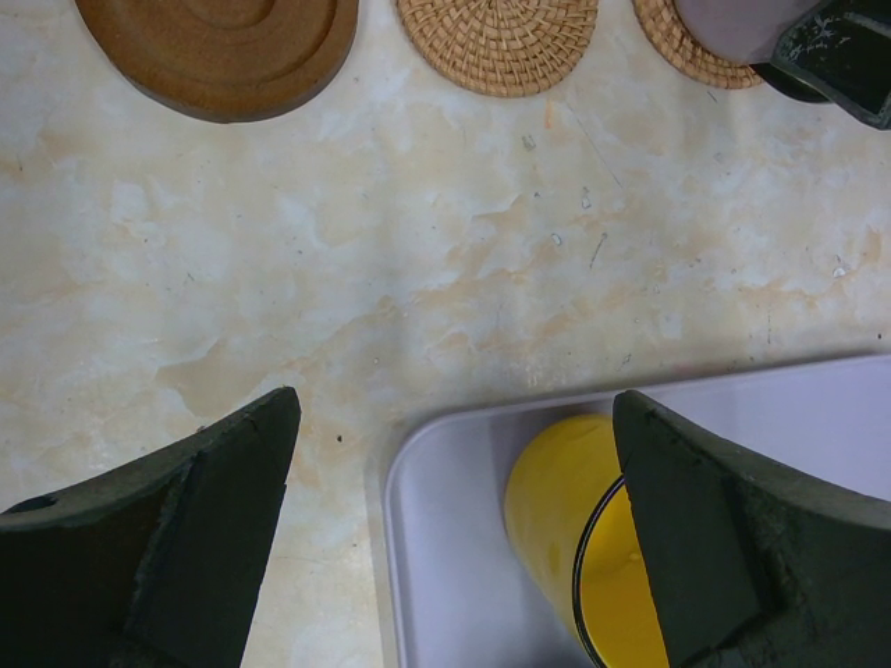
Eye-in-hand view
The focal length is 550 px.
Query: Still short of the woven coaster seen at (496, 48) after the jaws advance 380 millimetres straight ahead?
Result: nope
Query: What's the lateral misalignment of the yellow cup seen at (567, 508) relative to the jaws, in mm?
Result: 38 right
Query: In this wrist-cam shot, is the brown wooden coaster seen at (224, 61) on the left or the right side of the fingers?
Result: left
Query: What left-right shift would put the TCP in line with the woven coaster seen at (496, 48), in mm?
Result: 17 right
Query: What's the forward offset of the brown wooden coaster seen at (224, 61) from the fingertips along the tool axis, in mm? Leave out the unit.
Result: 141
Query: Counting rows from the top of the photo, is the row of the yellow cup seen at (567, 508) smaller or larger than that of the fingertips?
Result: larger
